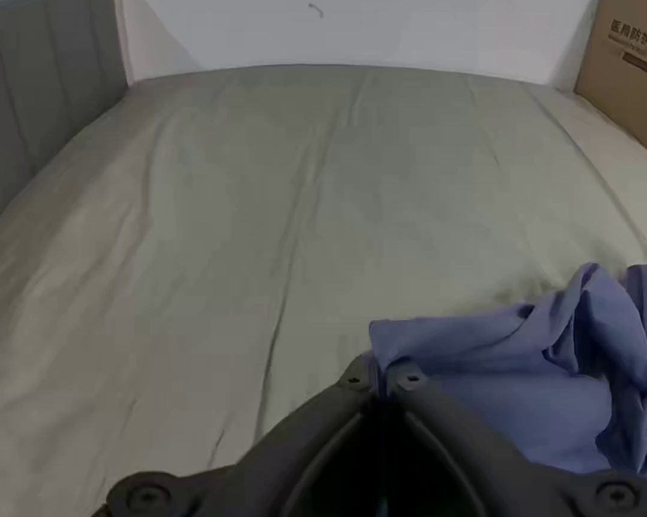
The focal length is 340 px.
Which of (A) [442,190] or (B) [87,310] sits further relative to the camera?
(A) [442,190]

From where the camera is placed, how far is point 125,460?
0.700 feet

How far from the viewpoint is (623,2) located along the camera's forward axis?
537 mm

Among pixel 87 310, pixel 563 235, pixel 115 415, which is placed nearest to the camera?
pixel 115 415

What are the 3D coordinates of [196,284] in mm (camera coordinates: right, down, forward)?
(-129, 28, 333)

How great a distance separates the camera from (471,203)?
0.41 metres

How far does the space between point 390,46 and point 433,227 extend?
752mm

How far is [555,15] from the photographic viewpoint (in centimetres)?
71.5

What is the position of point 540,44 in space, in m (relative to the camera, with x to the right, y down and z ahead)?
(0.691, -0.697, 0.796)

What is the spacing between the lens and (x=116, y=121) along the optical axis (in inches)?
25.46

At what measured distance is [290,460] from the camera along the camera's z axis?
66 millimetres

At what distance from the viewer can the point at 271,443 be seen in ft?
0.24

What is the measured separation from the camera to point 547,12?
0.71 m

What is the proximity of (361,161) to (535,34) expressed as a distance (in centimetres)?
88.7

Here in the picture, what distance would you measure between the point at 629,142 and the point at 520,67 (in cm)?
45.4

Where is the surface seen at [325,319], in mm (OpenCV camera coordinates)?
(1, 55, 303)

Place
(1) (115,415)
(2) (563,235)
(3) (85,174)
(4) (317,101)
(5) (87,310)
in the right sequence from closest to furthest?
(1) (115,415)
(5) (87,310)
(2) (563,235)
(3) (85,174)
(4) (317,101)

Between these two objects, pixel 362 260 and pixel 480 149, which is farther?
pixel 480 149

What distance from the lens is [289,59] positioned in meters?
0.88

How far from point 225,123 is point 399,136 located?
1.070 feet

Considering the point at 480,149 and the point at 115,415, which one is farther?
the point at 480,149

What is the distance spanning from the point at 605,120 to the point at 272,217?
998mm

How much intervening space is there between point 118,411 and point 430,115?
2.231ft
